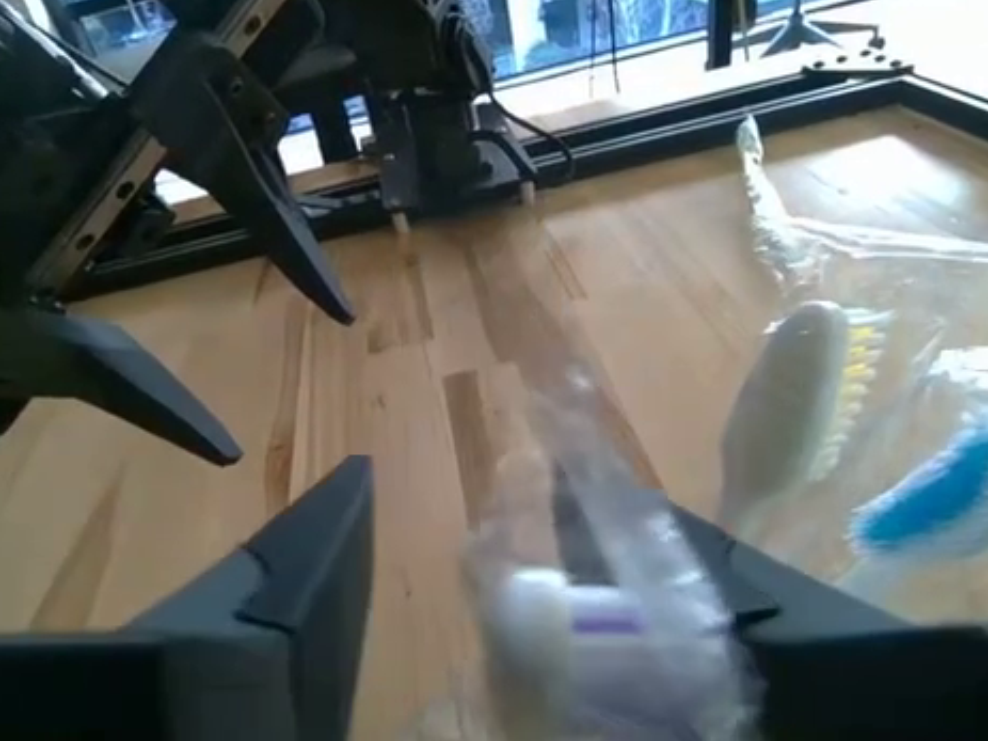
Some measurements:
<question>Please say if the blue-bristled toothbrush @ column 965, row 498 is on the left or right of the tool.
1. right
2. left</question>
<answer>1</answer>
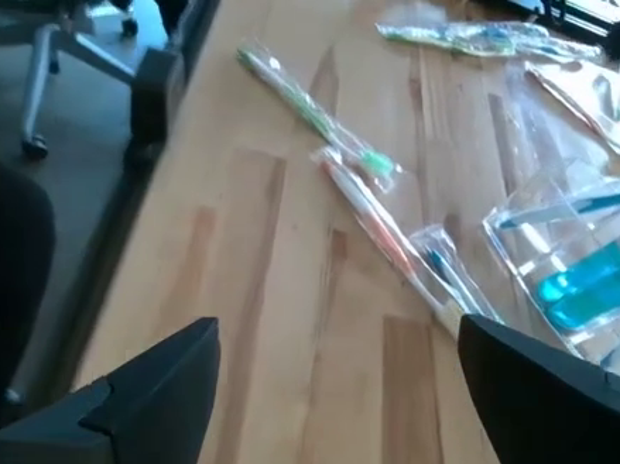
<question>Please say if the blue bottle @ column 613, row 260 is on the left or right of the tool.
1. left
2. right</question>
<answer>2</answer>
